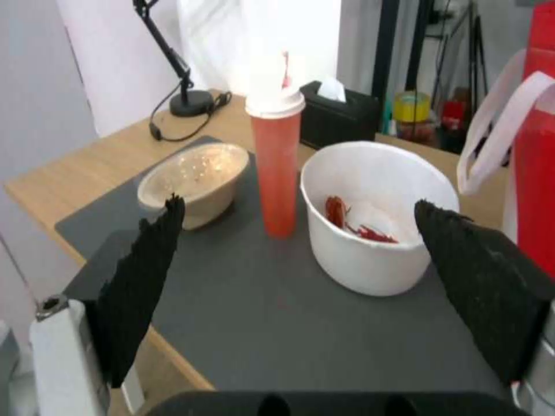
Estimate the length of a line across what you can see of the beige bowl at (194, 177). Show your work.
Actual size ≈ 14.8 cm
Opposite edges: (165, 161), (233, 199)
Size in the image = √((233 − 165)² + (199 − 161)²) = 78 px
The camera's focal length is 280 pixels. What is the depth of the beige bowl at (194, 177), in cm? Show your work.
Depth = focal length × actual size ÷ size in the image = 280 × 14.8 ÷ 78 = 53.1 cm
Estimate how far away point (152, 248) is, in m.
0.095
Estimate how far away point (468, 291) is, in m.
0.093
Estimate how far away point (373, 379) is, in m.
0.335
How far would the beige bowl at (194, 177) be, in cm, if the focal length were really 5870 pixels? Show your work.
Depth = focal length × actual size ÷ size in the image = 5870 × 14.8 ÷ 78 = 1113.8 cm
